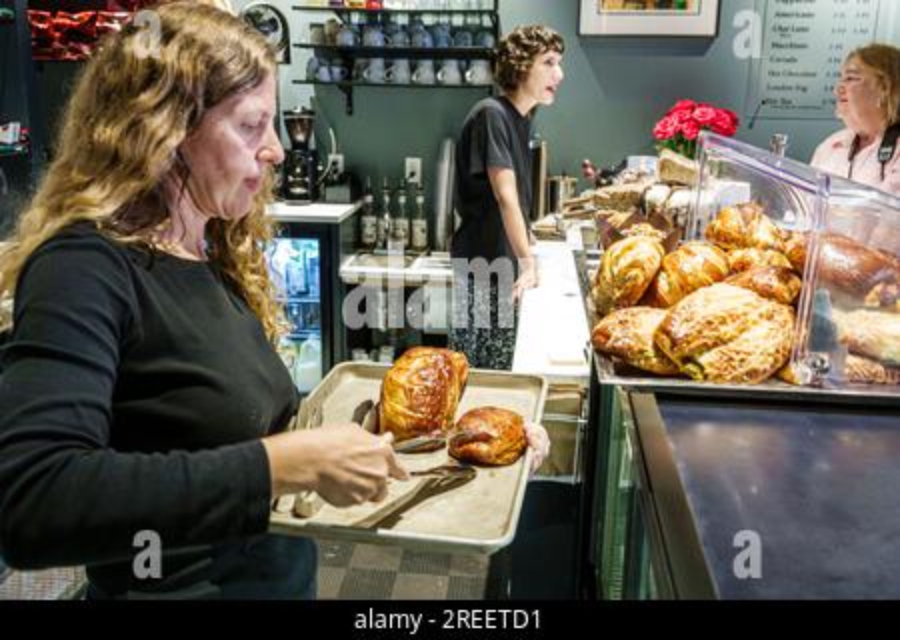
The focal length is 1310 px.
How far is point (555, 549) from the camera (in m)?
2.826
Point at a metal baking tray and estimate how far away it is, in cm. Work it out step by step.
Pixel: (429, 509)
Edge pixels: (277, 501), (529, 467)
Apparent size = sqrt((529 - 277)^2 + (501 - 467)^2) = 254 px
Physical size ≈ 39.5 cm
Distance = focal length * physical size / apparent size = 1310 * 39.5 / 254 = 203.7 cm
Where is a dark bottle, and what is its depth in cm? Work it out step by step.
Pixel: (369, 219)
Edge pixels: (369, 179), (369, 249)
Apparent size = 249 - 179 = 70 px
Physical size ≈ 26.3 cm
Distance = focal length * physical size / apparent size = 1310 * 26.3 / 70 = 492.2 cm
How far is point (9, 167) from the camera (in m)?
4.026
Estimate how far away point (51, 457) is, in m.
1.740
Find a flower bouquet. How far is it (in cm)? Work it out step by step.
Pixel: (693, 125)
Edge pixels: (655, 137), (737, 115)
Apparent size = sqrt((737 - 655)^2 + (137 - 115)^2) = 85 px
Physical size ≈ 25.8 cm
Distance = focal length * physical size / apparent size = 1310 * 25.8 / 85 = 397.6 cm
